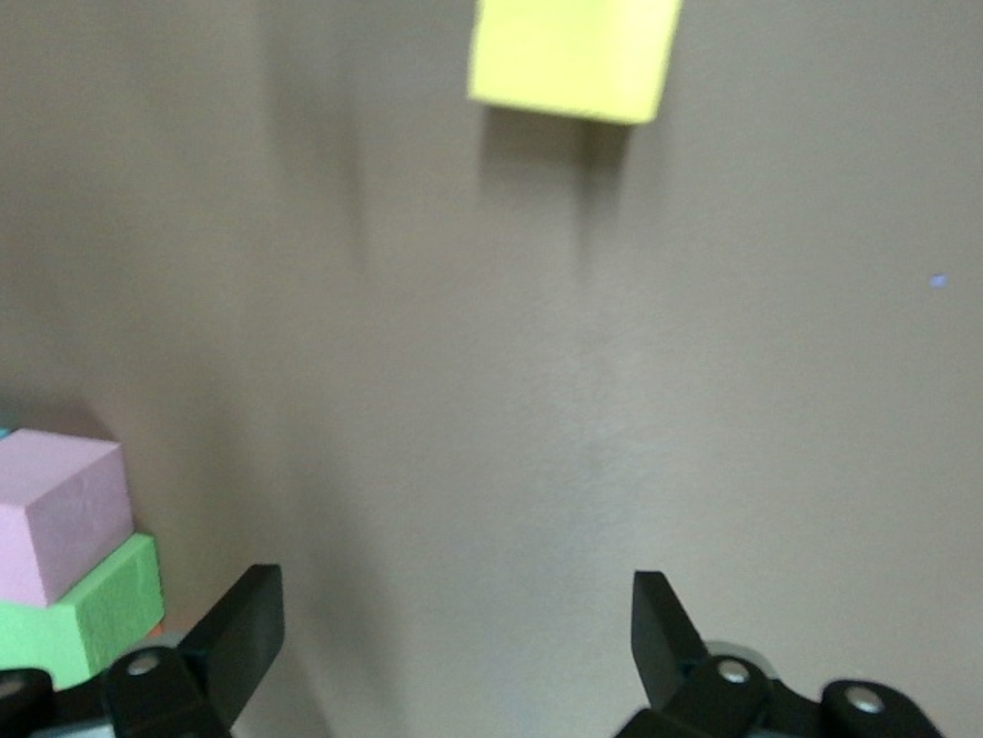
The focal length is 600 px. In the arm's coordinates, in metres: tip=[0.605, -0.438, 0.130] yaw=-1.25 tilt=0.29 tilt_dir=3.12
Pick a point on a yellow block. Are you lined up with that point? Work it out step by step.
Yellow block: at (564, 57)
Where the gripper would land: (502, 404)
Error right in the picture: about 0.026 m
Error up in the picture: about 0.143 m
Picture right, in the arm's axes = (cos(yaw), sin(yaw)) = (cos(-1.25), sin(-1.25)) = (0.315, -0.949)
Picture up, in the arm's axes = (-sin(yaw), cos(yaw)) = (0.949, 0.315)
Move = error right * picture right + error up * picture up = 0.026 * (0.315, -0.949) + 0.143 * (0.949, 0.315) = (0.144, 0.020) m
Goal = tip + move = (0.605, -0.438) + (0.144, 0.020) = (0.749, -0.418) m
Length of the move = sqrt(0.144^2 + 0.020^2) = 0.145 m
Lined up (within 0.02 m)? 0.145 >= 0.02, so no
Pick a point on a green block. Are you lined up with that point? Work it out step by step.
Green block: at (69, 638)
Where the gripper would land: (502, 404)
Error right in the picture: about -0.218 m
Error up in the picture: about -0.111 m
Picture right, in the arm's axes = (cos(yaw), sin(yaw)) = (cos(-1.25), sin(-1.25)) = (0.315, -0.949)
Picture up, in the arm's axes = (-sin(yaw), cos(yaw)) = (0.949, 0.315)
Move = error right * picture right + error up * picture up = -0.218 * (0.315, -0.949) + (-0.111) * (0.949, 0.315) = (-0.174, 0.172) m
Goal = tip + move = (0.605, -0.438) + (-0.174, 0.172) = (0.431, -0.266) m
Length of the move = sqrt((-0.174)^2 + 0.172^2) = 0.245 m
Lined up (within 0.02 m)? 0.245 >= 0.02, so no
